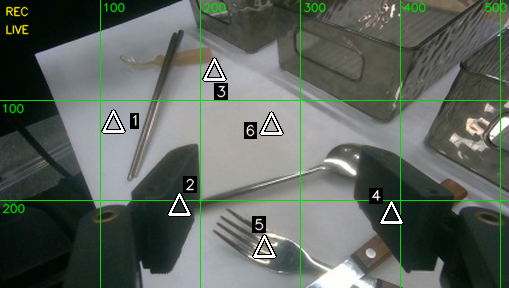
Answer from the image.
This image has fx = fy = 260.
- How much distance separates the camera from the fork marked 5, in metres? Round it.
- 0.18 m
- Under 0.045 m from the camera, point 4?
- no
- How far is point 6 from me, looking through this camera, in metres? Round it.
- 0.26 m
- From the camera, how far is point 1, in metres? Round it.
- 0.29 m
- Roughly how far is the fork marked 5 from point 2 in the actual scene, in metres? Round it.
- 0.12 m
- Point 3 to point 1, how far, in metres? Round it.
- 0.14 m
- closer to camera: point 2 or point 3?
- point 2
